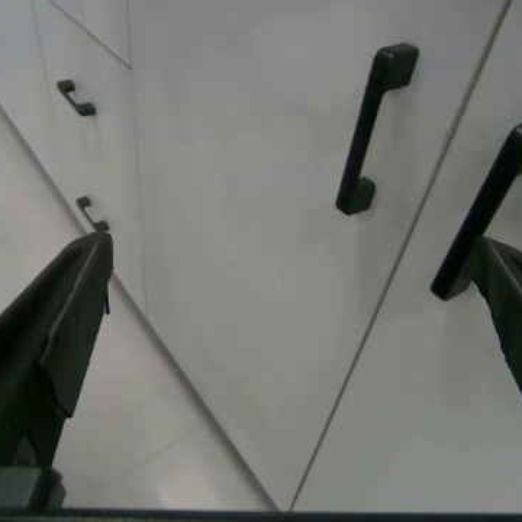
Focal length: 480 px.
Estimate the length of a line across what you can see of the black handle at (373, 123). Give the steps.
Physical span ≈ 10.1 cm
Edge pixels: (345, 213), (400, 43)
Span in the image = sqrt((400 - 345)^2 + (213 - 43)^2) = 179 px
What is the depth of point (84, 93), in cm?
71.1
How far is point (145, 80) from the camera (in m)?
0.522
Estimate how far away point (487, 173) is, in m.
0.240
